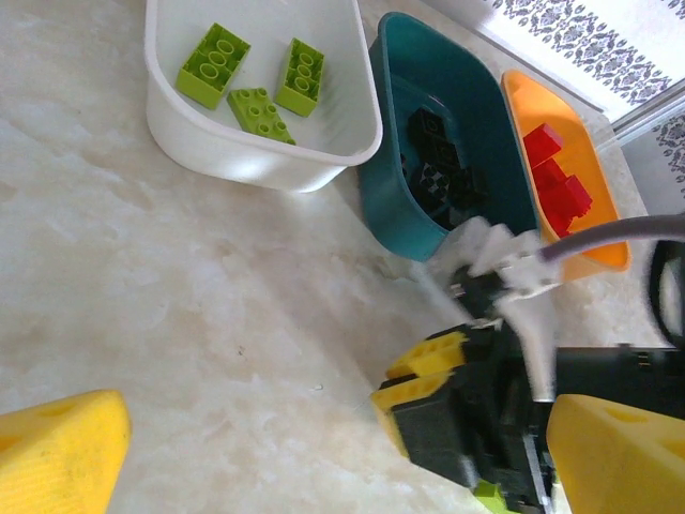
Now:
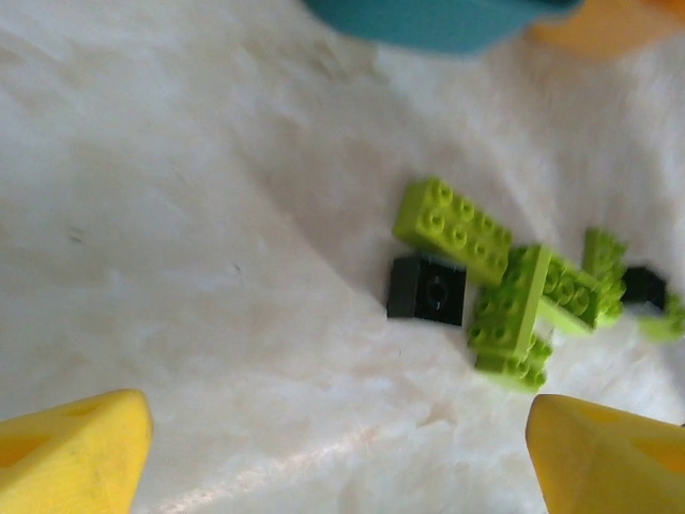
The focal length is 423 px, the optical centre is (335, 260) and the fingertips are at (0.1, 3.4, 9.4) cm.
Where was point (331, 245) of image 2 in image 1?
[378, 381]
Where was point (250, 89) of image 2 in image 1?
[339, 278]
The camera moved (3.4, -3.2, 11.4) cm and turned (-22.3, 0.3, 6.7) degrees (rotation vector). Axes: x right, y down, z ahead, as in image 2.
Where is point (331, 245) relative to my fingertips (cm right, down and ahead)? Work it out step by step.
In image 1: (378, 381)
Lens distortion: small
Corrected for the turn = (378, 381) rotated by (22.3, -0.3, -6.7) degrees = (378, 208)
Parallax in x = 378 − 331 = 47 px
Pixels from centre = 378 − 335 = 43 px
Depth = (focal length × move right − pixels from centre × move ahead) ÷ parallax = (423 × 3.4 − 43 × 11.4) ÷ 47 = (1438.2 − 490.2) ÷ 47 = 948 ÷ 47 = 20.2 cm
Right of the camera = (x − centre x) × depth ÷ focal length = (331 − 335) × 20.2 ÷ 423 = -0.2 cm
Down from the camera = (y − centre y) × depth ÷ focal length = (245 − 260) × 20.2 ÷ 423 = -0.7 cm
Offset = (right, down, depth) − fingertips = (-0.2, -0.7, 20.2) − (0.1, 3.4, 9.4) = (-0.3, -4.1, 10.8) cm
Would the fingertips close on that exact spot? no
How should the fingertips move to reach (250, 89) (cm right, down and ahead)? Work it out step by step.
In image 1: (339, 278)
Lens distortion: small
Corrected for the turn = (339, 278) rotated by (22.3, -0.3, -6.7) degrees = (329, 107)
Parallax in x = 329 − 250 = 79 px
Pixels from centre = 329 − 335 = -6 px
Depth = (focal length × move right − pixels from centre × move ahead) ÷ parallax = (423 × 3.4 − (-6) × 11.4) ÷ 79 = (1438.2 − (-68.4)) ÷ 79 = 1506.6 ÷ 79 = 19.1 cm
Right of the camera = (x − centre x) × depth ÷ focal length = (250 − 335) × 19.1 ÷ 423 = -3.8 cm
Down from the camera = (y − centre y) × depth ÷ focal length = (89 − 260) × 19.1 ÷ 423 = -7.7 cm
Offset = (right, down, depth) − fingertips = (-3.8, -7.7, 19.1) − (0.1, 3.4, 9.4) = (-3.9, -11.1, 9.7) cm
Would the fingertips close on that exact spot? no
